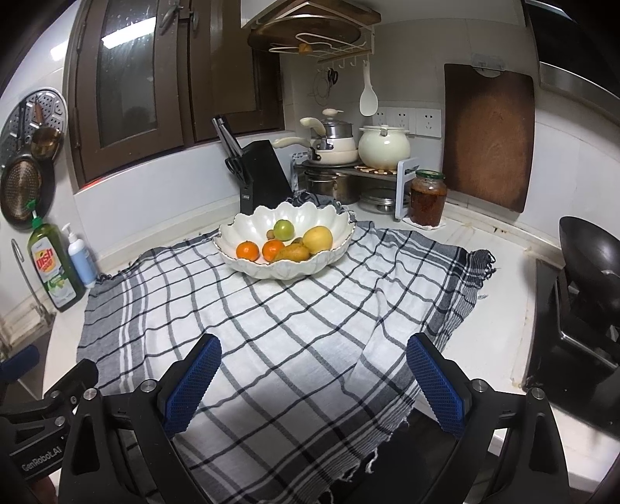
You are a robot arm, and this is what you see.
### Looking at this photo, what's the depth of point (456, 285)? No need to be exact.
37 cm

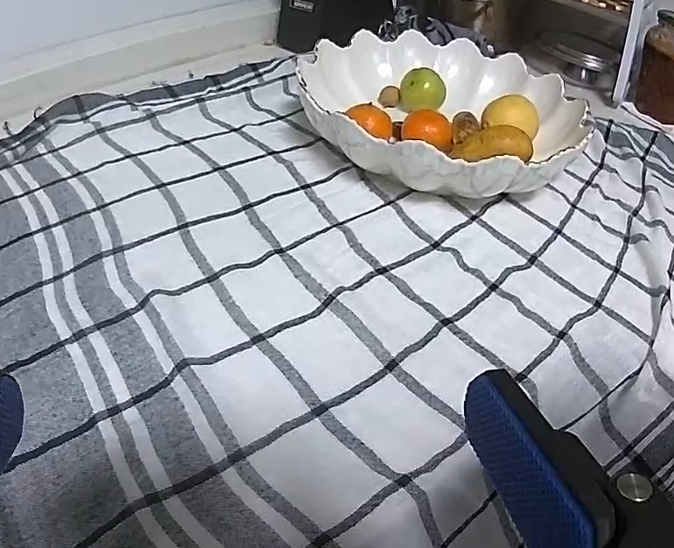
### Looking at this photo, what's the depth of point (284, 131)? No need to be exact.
52 cm

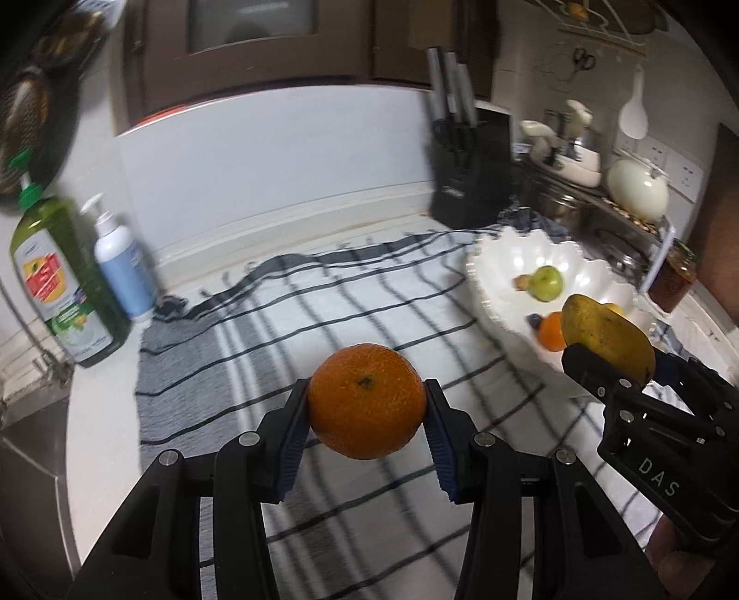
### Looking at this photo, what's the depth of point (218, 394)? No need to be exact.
24 cm

